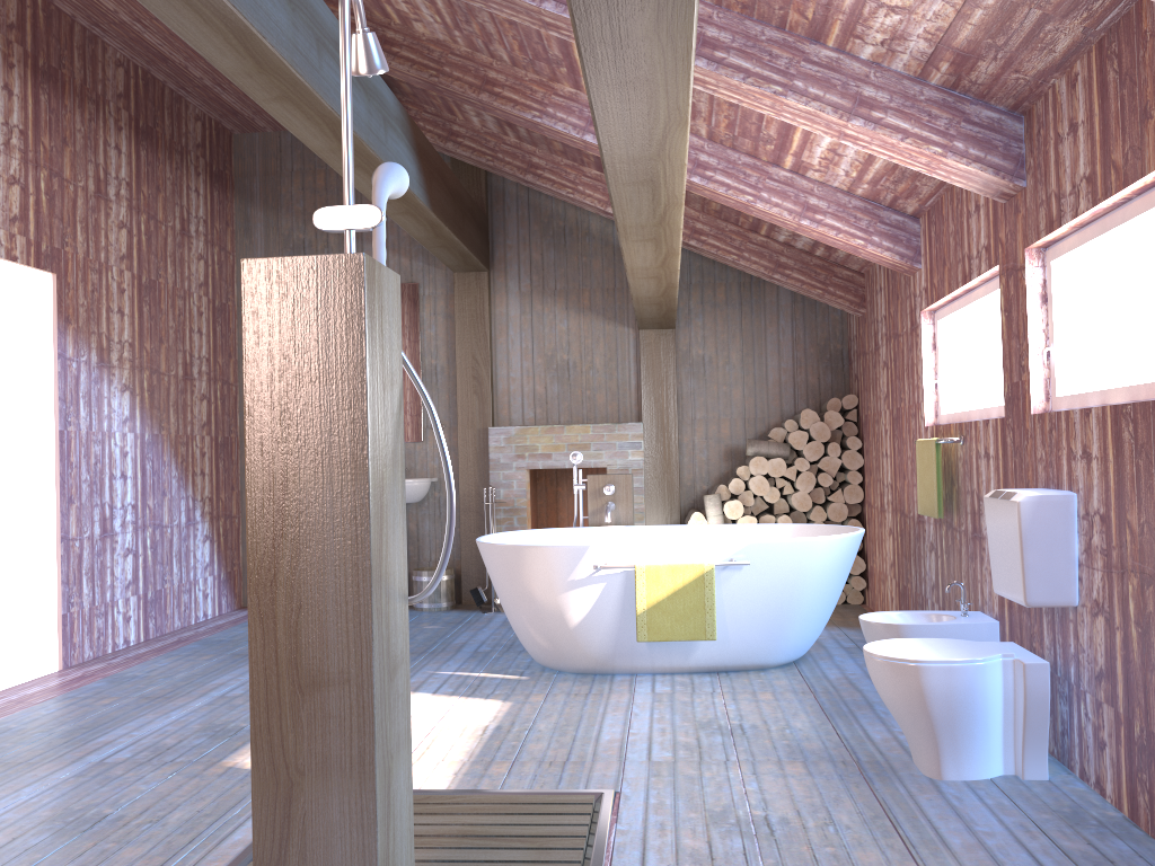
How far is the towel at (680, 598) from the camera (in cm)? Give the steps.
Endpoints: (635, 602), (715, 602)
Physical size ≈ 36.6 cm
Size in the image = 715 - 635 = 80 px
Focal length ≈ 1000 px
Depth = focal length × physical size / size in the image = 1000 × 36.6 / 80 = 457.5 cm
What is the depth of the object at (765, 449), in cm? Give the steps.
Endpoints: (746, 448), (791, 451)
Physical size ≈ 31.5 cm
Size in the image = √((791 - 746)² + (451 - 448)²) = 45 px
Depth = focal length × physical size / size in the image = 1000 × 31.5 / 45 = 700.0 cm
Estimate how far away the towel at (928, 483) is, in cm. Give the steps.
Endpoints: (928, 438), (930, 517)
Physical size ≈ 36.5 cm
Size in the image = √((930 - 928)² + (517 - 438)²) = 79 px
Depth = focal length × physical size / size in the image = 1000 × 36.5 / 79 = 462.0 cm
